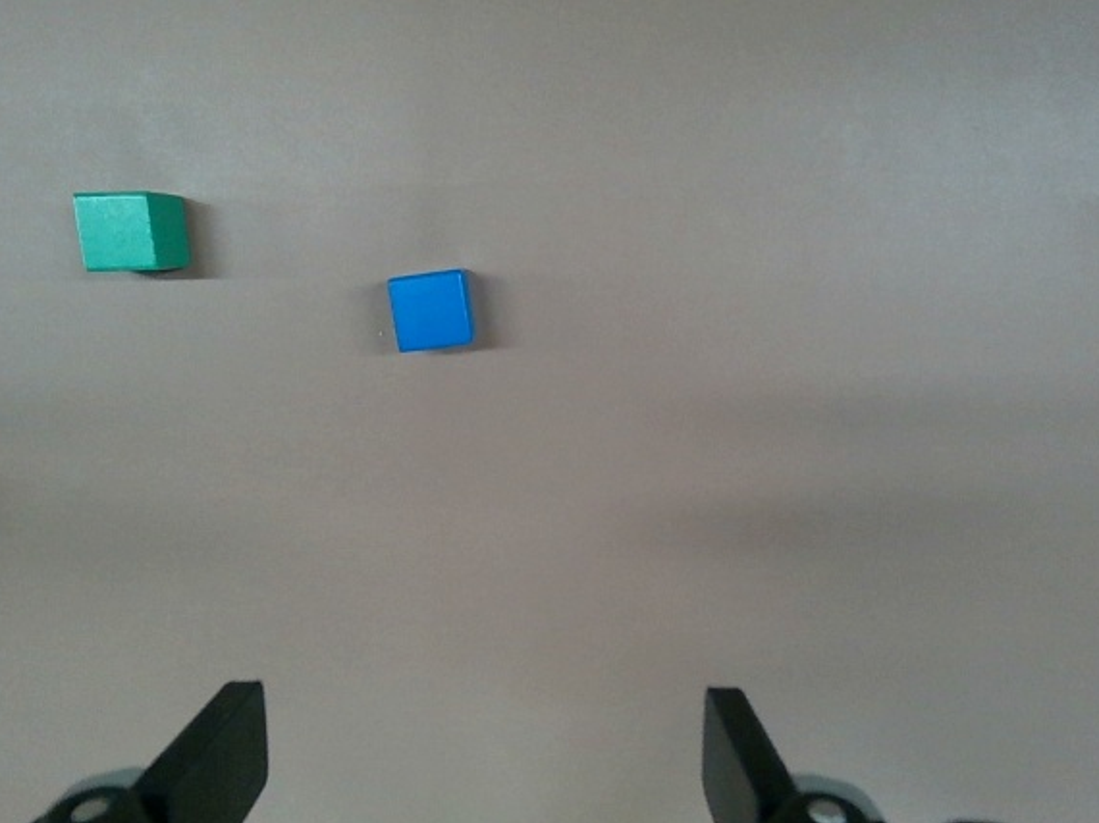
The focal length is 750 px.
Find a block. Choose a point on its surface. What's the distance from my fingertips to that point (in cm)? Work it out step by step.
Where the fingertips would meet: pixel (493, 704), depth: about 16.4 cm
Block: pixel (134, 232), depth: about 48.0 cm
Forward = object depth - fingertip depth = 48.0 - 16.4 = 31.6 cm
Right of the fingertips: about -25.4 cm
Down from the fingertips: about -19.0 cm
Distance = sqrt(forward^2 + right^2 + down^2) = sqrt(31.6^2 + (-25.4)^2 + (-19.0)^2) = 44.8 cm
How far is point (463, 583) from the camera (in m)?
0.598
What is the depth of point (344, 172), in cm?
52.1
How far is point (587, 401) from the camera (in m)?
0.563
